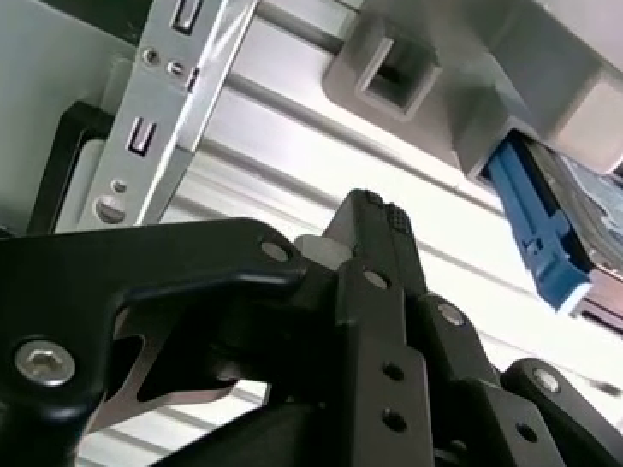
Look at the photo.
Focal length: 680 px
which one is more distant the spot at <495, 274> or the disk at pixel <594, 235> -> spot at <495, 274>
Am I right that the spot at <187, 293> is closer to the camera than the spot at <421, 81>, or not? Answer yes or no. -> yes
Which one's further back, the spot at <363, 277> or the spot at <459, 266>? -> spot at <459, 266>
